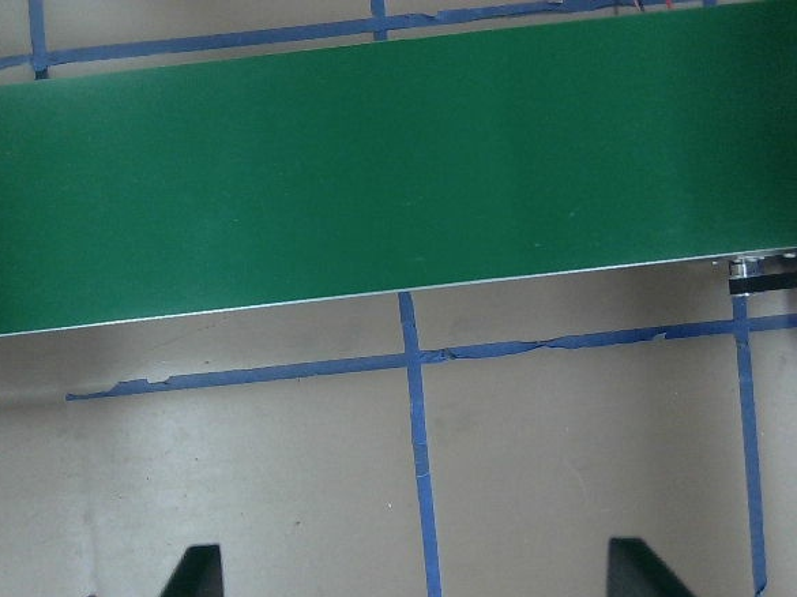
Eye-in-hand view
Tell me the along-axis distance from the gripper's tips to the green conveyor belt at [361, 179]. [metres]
0.24
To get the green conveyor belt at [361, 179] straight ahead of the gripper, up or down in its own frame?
up
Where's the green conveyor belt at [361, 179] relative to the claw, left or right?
left
